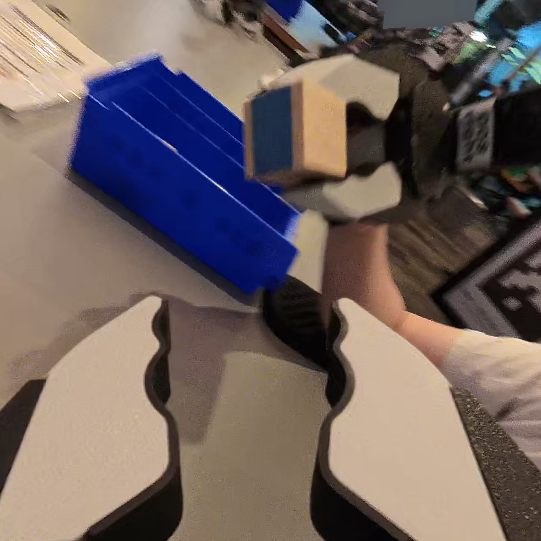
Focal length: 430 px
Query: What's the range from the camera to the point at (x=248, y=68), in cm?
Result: 136.3 cm
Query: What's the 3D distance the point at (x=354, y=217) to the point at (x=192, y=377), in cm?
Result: 24.0 cm
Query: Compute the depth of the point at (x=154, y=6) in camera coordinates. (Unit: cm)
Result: 118.1 cm
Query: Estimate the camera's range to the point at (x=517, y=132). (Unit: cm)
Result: 27.1 cm
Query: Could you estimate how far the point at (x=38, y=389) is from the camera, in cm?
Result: 8.4 cm
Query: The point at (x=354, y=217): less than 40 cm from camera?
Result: Yes
